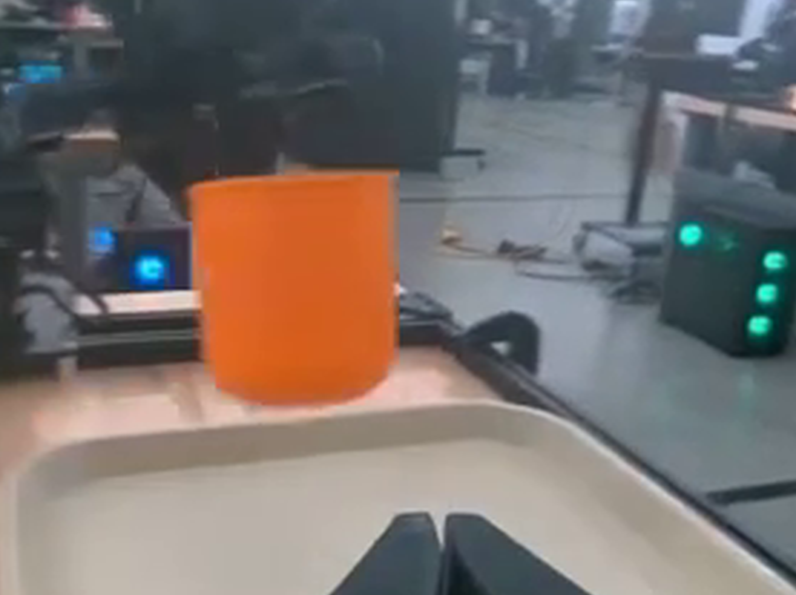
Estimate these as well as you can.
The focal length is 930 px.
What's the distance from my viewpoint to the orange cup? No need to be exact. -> approximately 0.36 m
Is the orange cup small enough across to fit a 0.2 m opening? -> yes
